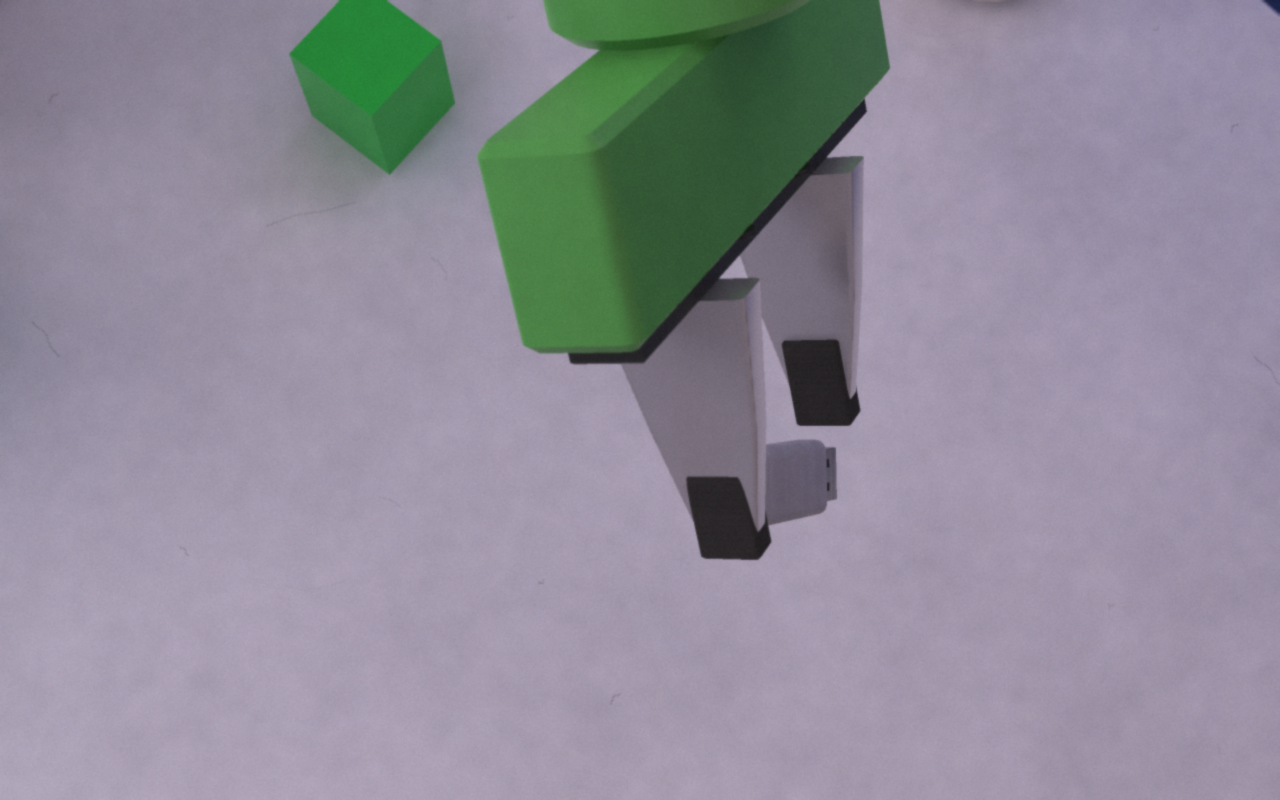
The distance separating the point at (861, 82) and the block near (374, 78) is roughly 31.7 cm.
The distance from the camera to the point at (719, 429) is 44.6 cm.
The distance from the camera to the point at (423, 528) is 78.0 cm.
